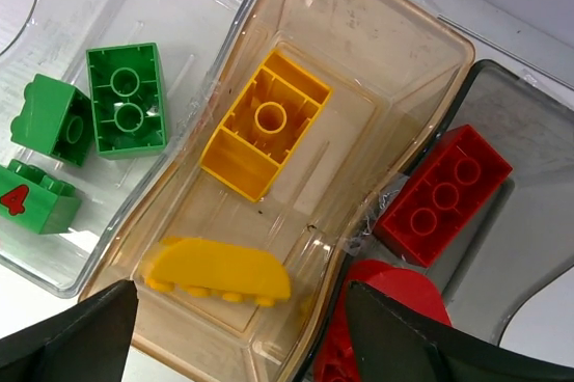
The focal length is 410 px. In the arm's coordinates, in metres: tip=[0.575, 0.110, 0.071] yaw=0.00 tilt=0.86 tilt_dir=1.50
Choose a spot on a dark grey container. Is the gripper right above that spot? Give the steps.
Dark grey container: at (522, 244)
Spot straight below the gripper: (234, 279)
Offset right in the image ≈ 0.159 m
Offset up in the image ≈ 0.013 m
Image right, in the arm's axes = (cos(yaw), sin(yaw)) = (cos(0.00), sin(0.00)) = (1.000, 0.000)
Image up, in the arm's axes = (-sin(yaw), cos(yaw)) = (0.000, 1.000)
Move = offset right · image right + offset up · image up = 0.159 · (1.000, 0.000) + 0.013 · (0.000, 1.000) = (0.159, 0.013) m
New position = tip + move = (0.575, 0.110) + (0.159, 0.013) = (0.734, 0.123) m
Distance to move = √(0.159² + 0.013²) = 0.160 m
Lined up (within 0.02 m)? 0.160 ≥ 0.02, so no
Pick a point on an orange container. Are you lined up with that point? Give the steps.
Orange container: at (221, 358)
Spot straight below the gripper: (234, 279)
Offset right in the image ≈ -0.006 m
Offset up in the image ≈ -0.033 m
Image right, in the arm's axes = (cos(yaw), sin(yaw)) = (cos(0.00), sin(0.00)) = (1.000, 0.000)
Image up, in the arm's axes = (-sin(yaw), cos(yaw)) = (0.000, 1.000)
Move = offset right · image right + offset up · image up = -0.006 · (1.000, 0.000) + (-0.033) · (0.000, 1.000) = (-0.006, -0.033) m
New position = tip + move = (0.575, 0.110) + (-0.006, -0.033) = (0.569, 0.077) m
Distance to move = √((-0.006)² + (-0.033)²) = 0.034 m
Lined up (within 0.02 m)? 0.034 ≥ 0.02, so no
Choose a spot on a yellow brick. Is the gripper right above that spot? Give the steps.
Yellow brick: at (265, 125)
Spot straight below the gripper: (234, 279)
Offset right in the image ≈ 0.013 m
Offset up in the image ≈ 0.066 m
Image right, in the arm's axes = (cos(yaw), sin(yaw)) = (cos(0.00), sin(0.00)) = (1.000, 0.000)
Image up, in the arm's axes = (-sin(yaw), cos(yaw)) = (0.000, 1.000)
Move = offset right · image right + offset up · image up = 0.013 · (1.000, 0.000) + 0.066 · (0.000, 1.000) = (0.013, 0.066) m
New position = tip + move = (0.575, 0.110) + (0.013, 0.066) = (0.588, 0.176) m
Distance to move = √(0.013² + 0.066²) = 0.067 m
Lined up (within 0.02 m)? 0.067 ≥ 0.02, so no
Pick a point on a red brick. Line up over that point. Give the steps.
Red brick: at (442, 195)
Spot straight below the gripper: (234, 279)
Offset right in the image ≈ 0.098 m
Offset up in the image ≈ 0.037 m
Image right, in the arm's axes = (cos(yaw), sin(yaw)) = (cos(0.00), sin(0.00)) = (1.000, 0.000)
Image up, in the arm's axes = (-sin(yaw), cos(yaw)) = (0.000, 1.000)
Move = offset right · image right + offset up · image up = 0.098 · (1.000, 0.000) + 0.037 · (0.000, 1.000) = (0.098, 0.037) m
New position = tip + move = (0.575, 0.110) + (0.098, 0.037) = (0.673, 0.147) m
Distance to move = √(0.098² + 0.037²) = 0.105 m
Lined up to begin with (within 0.02 m)? 0.105 ≥ 0.02, so no
